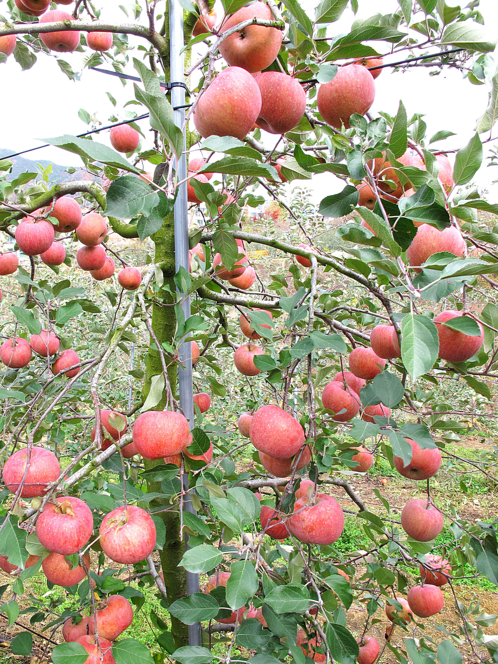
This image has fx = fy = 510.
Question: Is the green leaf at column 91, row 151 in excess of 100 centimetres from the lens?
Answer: nope

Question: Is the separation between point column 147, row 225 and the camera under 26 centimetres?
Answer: nope

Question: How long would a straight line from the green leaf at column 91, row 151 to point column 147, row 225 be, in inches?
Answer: roughly 4.2 inches

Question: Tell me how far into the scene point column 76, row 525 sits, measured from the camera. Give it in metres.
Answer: I'd estimate 0.709 metres.

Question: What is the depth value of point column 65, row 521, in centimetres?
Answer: 70.3 centimetres, roughly.

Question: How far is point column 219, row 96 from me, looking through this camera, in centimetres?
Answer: The camera is 62.5 centimetres from point column 219, row 96.

